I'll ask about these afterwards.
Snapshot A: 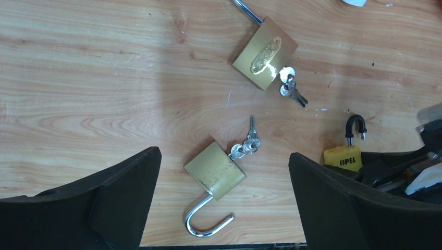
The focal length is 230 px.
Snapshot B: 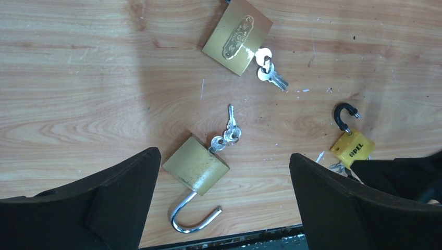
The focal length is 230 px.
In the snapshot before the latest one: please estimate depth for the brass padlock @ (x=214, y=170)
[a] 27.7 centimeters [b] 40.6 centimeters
a
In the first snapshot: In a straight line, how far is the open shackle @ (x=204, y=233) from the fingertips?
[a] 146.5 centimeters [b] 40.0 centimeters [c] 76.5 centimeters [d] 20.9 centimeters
d
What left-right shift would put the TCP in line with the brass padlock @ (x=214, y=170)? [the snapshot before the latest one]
1.3 centimeters to the left
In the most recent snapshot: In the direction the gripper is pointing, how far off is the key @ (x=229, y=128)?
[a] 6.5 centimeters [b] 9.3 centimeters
b
